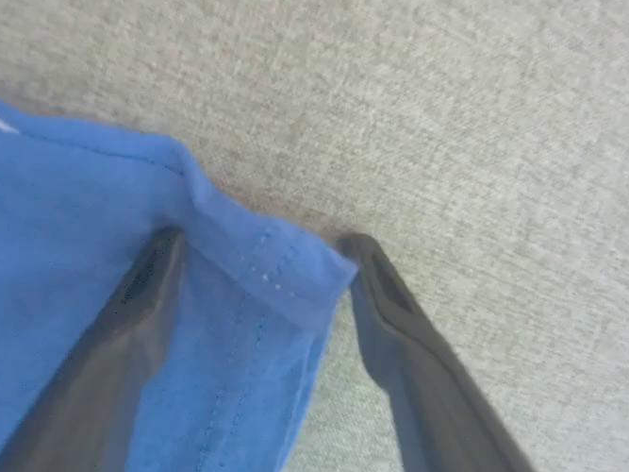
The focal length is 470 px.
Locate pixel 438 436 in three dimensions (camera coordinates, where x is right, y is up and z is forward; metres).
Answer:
(0.017, -0.028, 0.072)

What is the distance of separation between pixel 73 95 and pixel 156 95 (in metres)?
0.014

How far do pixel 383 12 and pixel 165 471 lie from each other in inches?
4.20

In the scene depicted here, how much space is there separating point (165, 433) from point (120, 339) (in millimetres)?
40

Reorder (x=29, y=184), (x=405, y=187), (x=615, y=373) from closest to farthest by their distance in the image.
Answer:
(x=29, y=184), (x=405, y=187), (x=615, y=373)

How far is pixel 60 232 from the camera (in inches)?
3.15

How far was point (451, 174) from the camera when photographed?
10.6 cm

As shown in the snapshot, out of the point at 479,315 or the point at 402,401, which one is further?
the point at 479,315

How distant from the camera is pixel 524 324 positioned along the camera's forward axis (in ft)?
0.414

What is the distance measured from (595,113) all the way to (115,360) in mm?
116

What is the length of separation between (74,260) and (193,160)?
2.9 centimetres

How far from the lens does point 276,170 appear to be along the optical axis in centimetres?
9.1

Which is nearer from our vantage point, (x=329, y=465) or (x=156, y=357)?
(x=156, y=357)

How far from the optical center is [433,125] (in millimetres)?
101

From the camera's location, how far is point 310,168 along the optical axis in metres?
0.094

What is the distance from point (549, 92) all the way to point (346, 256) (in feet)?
0.192

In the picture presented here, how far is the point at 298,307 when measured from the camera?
9.0 cm

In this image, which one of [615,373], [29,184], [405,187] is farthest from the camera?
[615,373]

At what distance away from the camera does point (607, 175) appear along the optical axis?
0.398ft

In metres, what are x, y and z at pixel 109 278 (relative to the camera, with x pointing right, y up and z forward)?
(-0.039, -0.009, 0.086)

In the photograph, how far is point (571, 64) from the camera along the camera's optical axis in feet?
0.358

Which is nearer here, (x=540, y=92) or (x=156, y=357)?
(x=156, y=357)

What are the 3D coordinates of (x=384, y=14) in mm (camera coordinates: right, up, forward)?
(14, 43, 90)
